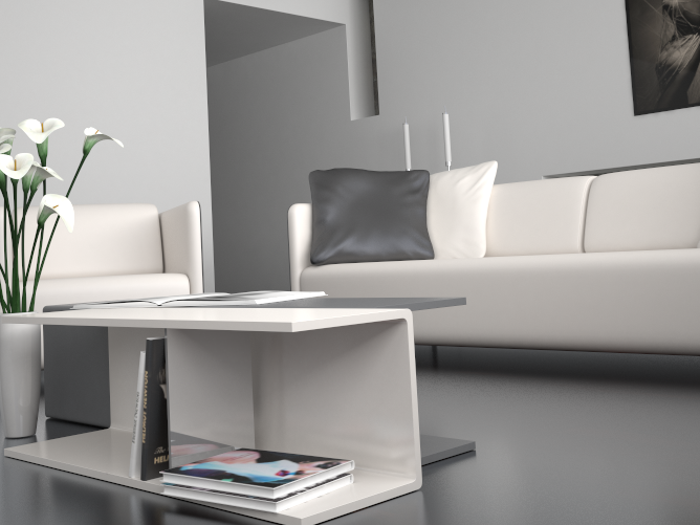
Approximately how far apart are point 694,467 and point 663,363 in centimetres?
155

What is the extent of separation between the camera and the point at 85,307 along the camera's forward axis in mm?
2297

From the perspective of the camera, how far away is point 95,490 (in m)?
1.75

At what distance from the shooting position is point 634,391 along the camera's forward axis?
265 cm

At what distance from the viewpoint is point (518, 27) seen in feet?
20.1

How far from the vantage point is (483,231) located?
4.02m

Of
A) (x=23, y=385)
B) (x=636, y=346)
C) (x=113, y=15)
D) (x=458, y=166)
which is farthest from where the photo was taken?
(x=458, y=166)

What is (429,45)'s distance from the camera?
21.8 feet

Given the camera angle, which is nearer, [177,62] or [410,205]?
[410,205]

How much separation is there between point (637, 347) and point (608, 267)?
0.27 meters

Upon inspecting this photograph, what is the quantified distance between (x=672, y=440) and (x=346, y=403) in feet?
2.35

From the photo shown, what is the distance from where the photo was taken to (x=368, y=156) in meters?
7.14

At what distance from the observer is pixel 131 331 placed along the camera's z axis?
2246mm

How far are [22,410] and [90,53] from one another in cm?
379

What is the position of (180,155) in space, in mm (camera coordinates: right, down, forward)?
(-1132, -714, 6093)

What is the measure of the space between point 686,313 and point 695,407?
1.99 ft

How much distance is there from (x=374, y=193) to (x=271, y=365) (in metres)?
2.33

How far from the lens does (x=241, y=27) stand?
7.16 meters

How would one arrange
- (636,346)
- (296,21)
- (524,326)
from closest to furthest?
1. (636,346)
2. (524,326)
3. (296,21)

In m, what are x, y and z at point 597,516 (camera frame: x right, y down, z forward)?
(0.38, 0.38, 1.47)

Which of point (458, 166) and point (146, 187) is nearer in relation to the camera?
point (146, 187)

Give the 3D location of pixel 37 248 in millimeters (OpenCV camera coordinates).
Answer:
(-1334, -57, 3890)

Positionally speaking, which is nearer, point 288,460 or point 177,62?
point 288,460
